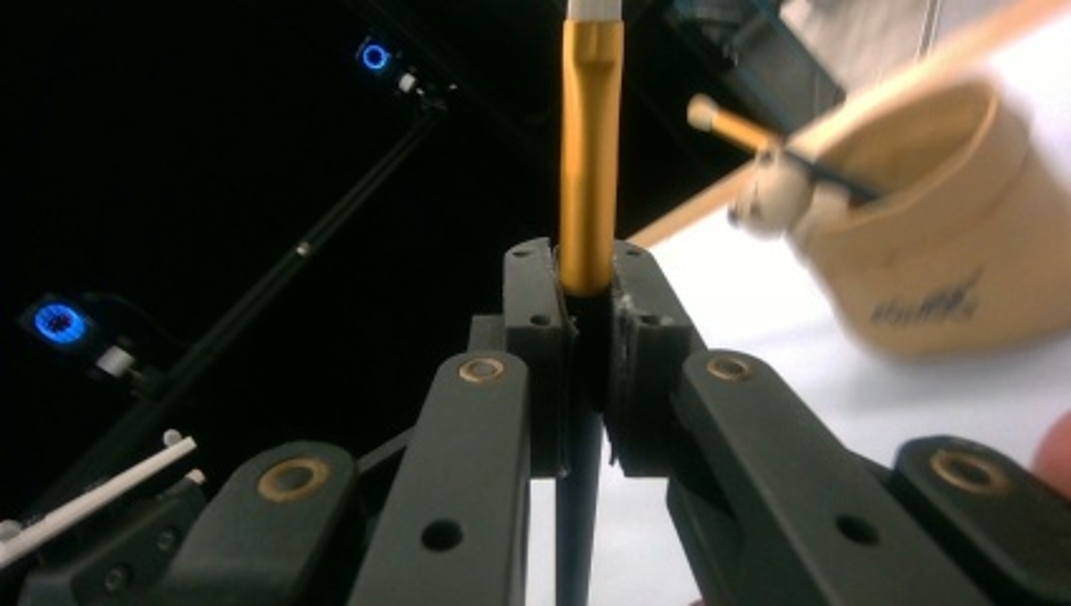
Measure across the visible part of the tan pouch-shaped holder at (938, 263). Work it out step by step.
Real size: about 9.5 cm
Edge pixels: (892, 104), (973, 348)
Apparent size = sqrt((973 - 892)^2 + (348 - 104)^2) = 257 px
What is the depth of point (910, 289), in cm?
18.7
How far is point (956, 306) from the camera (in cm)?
18.3
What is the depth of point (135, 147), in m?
1.083
